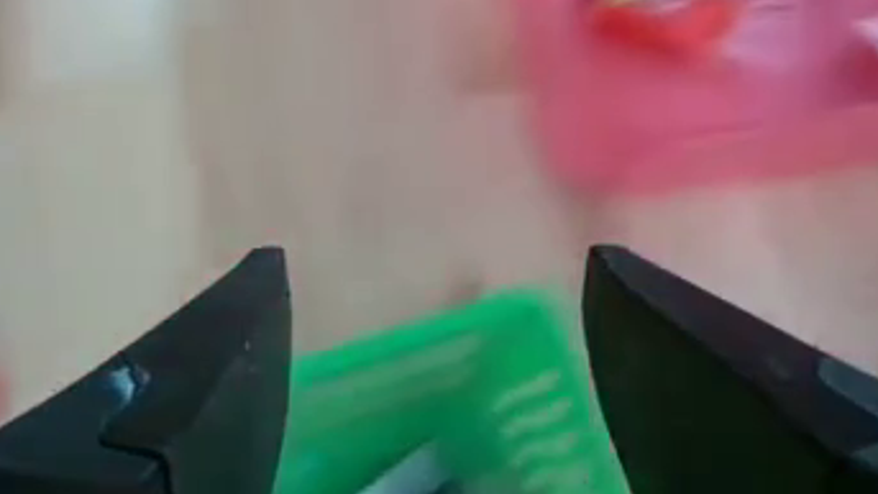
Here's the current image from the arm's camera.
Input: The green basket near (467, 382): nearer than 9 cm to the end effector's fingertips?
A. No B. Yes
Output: A
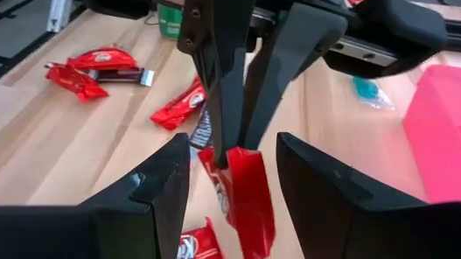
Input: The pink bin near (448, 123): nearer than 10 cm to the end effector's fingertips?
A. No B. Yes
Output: A
